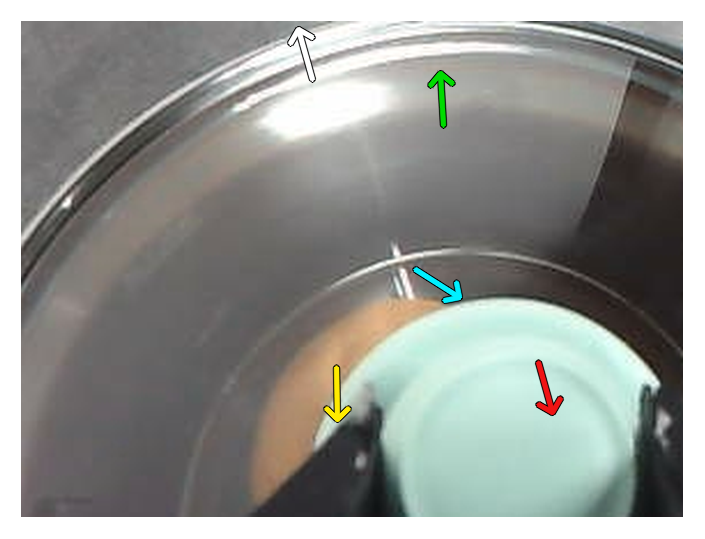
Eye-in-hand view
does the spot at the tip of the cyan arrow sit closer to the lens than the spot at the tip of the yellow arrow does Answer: No.
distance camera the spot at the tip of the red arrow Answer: About 0.110 metres.
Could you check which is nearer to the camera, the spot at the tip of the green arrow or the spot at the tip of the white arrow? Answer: The spot at the tip of the green arrow.
